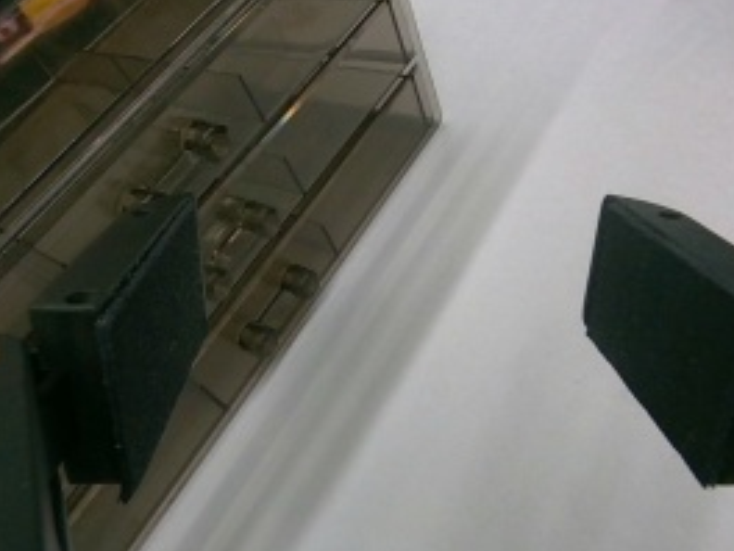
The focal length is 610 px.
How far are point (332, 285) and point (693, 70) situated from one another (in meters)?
0.167

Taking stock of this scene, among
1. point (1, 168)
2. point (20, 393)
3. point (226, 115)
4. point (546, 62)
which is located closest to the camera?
point (20, 393)

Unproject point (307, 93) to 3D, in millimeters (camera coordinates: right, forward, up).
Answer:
(-20, 196, 60)

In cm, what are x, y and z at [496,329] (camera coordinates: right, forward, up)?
(4.2, 20.0, -1.8)

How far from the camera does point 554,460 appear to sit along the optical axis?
170 mm

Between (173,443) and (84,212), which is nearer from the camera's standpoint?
(84,212)

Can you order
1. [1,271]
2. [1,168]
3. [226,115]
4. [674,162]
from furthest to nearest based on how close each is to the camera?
[1,168], [674,162], [226,115], [1,271]

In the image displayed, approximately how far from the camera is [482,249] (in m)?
0.222

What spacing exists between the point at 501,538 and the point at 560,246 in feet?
0.325

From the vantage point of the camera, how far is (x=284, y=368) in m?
0.218

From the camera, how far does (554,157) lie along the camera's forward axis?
0.236 metres

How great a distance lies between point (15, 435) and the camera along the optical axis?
0.056m

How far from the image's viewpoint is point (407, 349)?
0.206m

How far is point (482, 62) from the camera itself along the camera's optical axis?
28.6 centimetres

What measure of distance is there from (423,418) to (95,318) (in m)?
0.136

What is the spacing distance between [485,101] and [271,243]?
126mm

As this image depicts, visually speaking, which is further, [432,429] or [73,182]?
[432,429]

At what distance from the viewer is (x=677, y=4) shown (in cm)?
26.6

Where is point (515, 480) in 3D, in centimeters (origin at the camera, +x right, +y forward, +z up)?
(4.1, 17.1, -5.7)

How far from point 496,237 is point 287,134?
0.084 m

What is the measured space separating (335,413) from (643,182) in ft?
0.445

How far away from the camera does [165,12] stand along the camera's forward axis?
10.43 inches

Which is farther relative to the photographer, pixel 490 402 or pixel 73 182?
pixel 490 402
